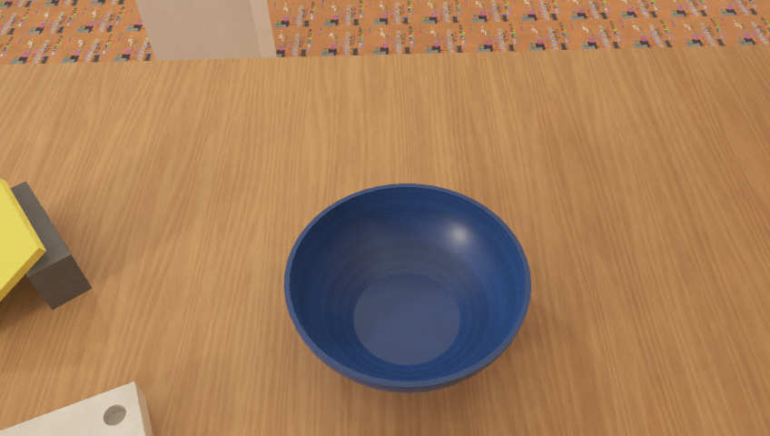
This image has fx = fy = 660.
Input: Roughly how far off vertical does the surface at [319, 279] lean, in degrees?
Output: 39 degrees
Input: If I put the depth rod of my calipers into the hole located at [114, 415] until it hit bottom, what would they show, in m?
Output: 0.01 m
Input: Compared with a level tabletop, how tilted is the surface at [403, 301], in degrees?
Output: 0 degrees
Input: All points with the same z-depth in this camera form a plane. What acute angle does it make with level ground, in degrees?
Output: 40 degrees
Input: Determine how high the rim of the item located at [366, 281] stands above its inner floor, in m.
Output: 0.06 m
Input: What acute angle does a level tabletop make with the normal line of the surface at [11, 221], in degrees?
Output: 62 degrees
